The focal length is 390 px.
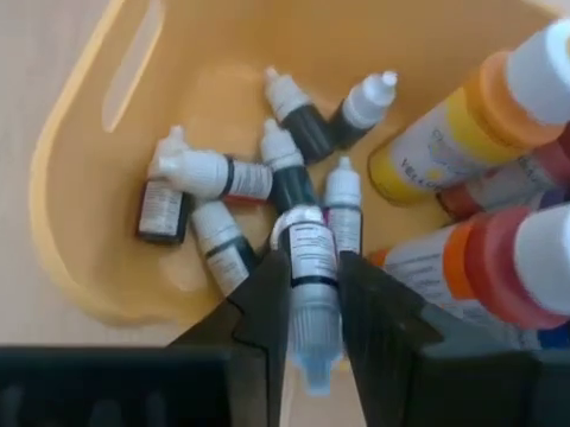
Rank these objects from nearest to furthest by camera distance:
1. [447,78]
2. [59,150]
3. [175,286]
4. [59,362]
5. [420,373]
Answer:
[59,362] < [420,373] < [59,150] < [175,286] < [447,78]

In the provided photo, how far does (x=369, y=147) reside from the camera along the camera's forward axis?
0.627 ft

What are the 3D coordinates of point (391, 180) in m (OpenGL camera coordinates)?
(0.047, 0.015, -0.174)

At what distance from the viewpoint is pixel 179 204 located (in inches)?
5.74

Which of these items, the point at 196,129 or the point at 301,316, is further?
the point at 196,129

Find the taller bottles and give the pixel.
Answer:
[511,256]

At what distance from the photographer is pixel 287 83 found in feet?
0.576

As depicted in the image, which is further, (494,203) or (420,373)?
(494,203)

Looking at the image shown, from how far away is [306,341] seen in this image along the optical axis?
0.093 meters

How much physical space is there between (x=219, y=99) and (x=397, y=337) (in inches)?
5.64

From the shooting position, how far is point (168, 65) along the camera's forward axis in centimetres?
13.8

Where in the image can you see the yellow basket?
(88,178)

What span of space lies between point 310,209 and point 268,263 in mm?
28

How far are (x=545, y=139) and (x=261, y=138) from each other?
0.328ft

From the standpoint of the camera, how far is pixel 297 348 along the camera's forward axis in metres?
0.093

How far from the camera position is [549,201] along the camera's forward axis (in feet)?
0.473

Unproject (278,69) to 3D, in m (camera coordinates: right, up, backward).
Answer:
(-0.003, 0.070, -0.187)

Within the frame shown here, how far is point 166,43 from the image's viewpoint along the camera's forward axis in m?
0.131

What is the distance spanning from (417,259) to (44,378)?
124 millimetres
